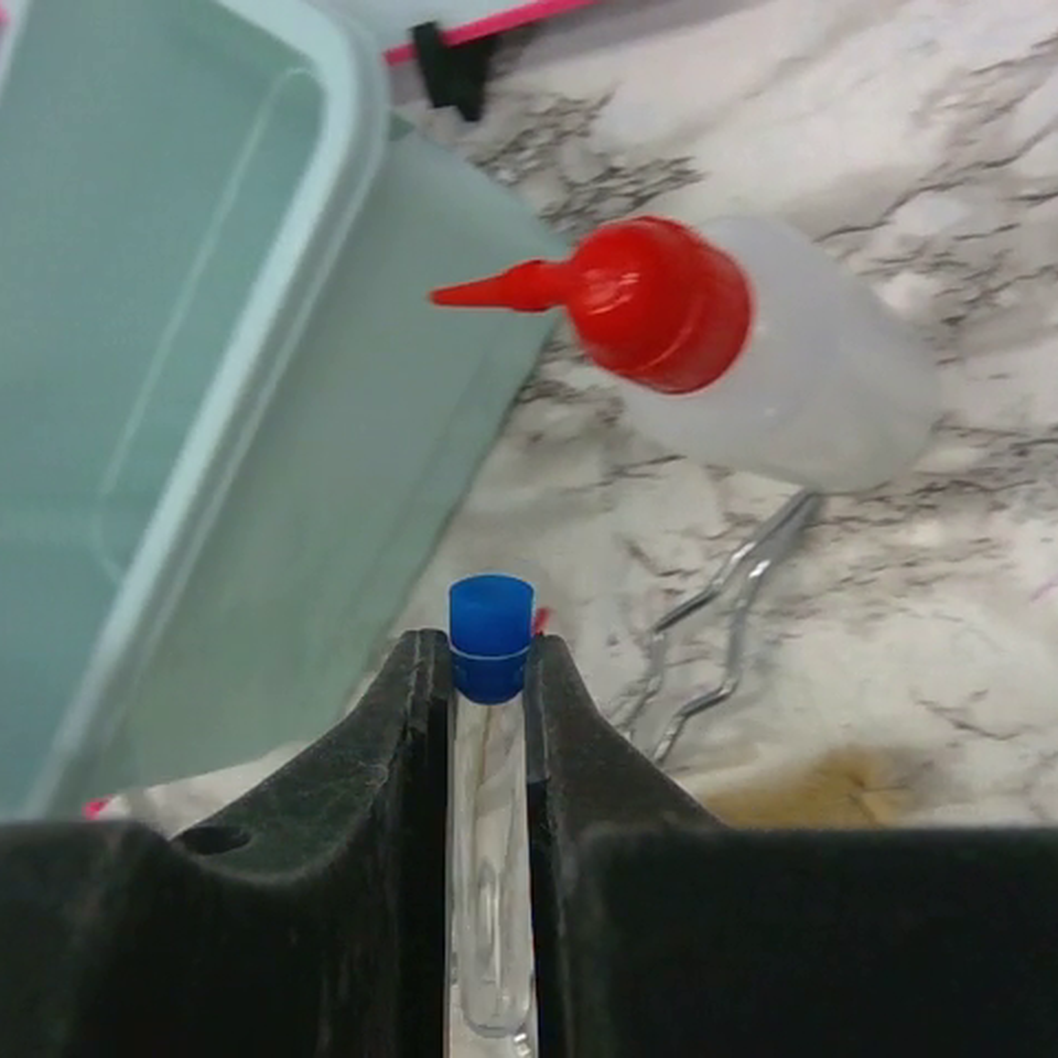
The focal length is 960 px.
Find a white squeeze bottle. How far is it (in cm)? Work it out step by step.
Location: (779, 369)
Edges: (641, 428), (770, 221)
Size in pixels = sqrt((770 - 641)^2 + (428 - 221)^2) = 244 px
Actual size ≈ 5.5 cm
Distance = focal length * actual size / size in pixels = 960 * 5.5 / 244 = 21.6 cm
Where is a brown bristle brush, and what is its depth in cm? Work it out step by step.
Location: (829, 792)
Edges: (706, 787), (902, 787)
Size in pixels = 902 - 706 = 196 px
Actual size ≈ 6.3 cm
Distance = focal length * actual size / size in pixels = 960 * 6.3 / 196 = 30.9 cm
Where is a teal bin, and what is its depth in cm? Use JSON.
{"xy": [232, 523], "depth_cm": 28.8}
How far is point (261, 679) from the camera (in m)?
0.358
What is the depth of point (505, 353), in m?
0.351
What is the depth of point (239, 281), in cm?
45.8
